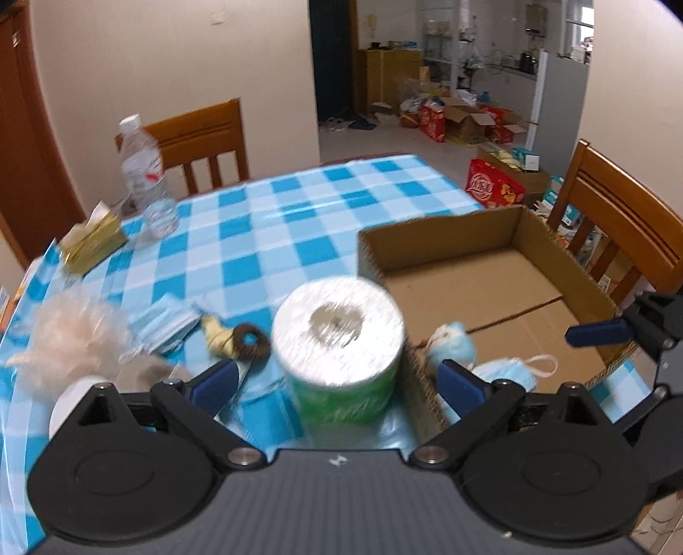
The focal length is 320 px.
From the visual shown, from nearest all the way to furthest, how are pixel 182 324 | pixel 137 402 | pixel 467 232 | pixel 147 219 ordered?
pixel 137 402 < pixel 182 324 < pixel 467 232 < pixel 147 219

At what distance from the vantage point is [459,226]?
14.95 inches

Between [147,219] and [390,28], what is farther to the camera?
[390,28]

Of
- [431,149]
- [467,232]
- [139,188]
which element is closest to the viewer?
[467,232]

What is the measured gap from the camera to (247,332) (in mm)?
319

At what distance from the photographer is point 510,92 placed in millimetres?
3417

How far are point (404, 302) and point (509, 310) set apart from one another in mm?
129

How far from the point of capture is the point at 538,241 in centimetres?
37.1

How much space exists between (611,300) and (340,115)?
12.734ft

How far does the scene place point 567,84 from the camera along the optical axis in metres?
1.302

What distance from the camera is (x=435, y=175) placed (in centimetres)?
62.1

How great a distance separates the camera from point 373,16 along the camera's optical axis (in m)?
2.847

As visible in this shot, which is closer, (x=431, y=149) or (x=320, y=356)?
(x=320, y=356)

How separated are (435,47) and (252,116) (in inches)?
118.73

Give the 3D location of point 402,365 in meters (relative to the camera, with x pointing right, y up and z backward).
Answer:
(0.056, -0.068, -0.264)

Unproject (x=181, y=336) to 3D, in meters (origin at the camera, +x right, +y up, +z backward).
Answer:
(-0.187, -0.059, -0.346)

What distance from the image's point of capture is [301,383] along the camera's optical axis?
21.2 cm

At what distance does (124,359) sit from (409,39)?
14.771 feet

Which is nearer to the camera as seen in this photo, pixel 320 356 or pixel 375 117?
pixel 320 356

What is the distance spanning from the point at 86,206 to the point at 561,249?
2.559m

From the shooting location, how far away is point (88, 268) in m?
0.450

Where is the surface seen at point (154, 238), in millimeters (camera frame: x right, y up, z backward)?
(-334, 88, -508)

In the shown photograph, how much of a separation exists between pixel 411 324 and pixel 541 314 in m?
0.169
